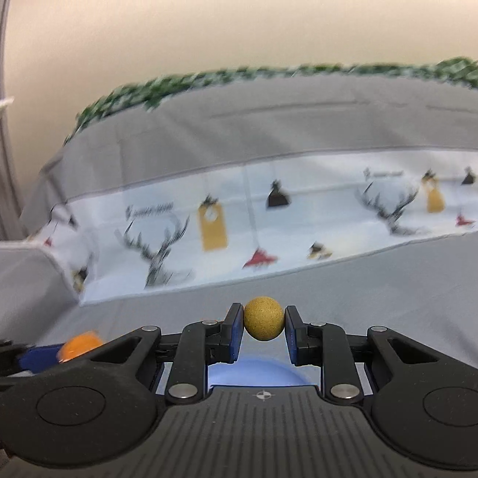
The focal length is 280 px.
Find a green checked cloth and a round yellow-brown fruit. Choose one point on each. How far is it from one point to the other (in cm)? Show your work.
Green checked cloth: pixel (458, 70), depth ≈ 66.3 cm
Round yellow-brown fruit: pixel (264, 314), depth ≈ 13.1 cm
Gap across the image ≈ 98.6 cm
Depth gap = 66.3 - 13.1 = 53.2 cm
Total distance = √(gap across the image² + depth gap²) = √(98.6² + 53.2²) = 112.0 cm
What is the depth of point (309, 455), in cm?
3.9
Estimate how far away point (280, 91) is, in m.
0.628
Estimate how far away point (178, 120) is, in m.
0.626
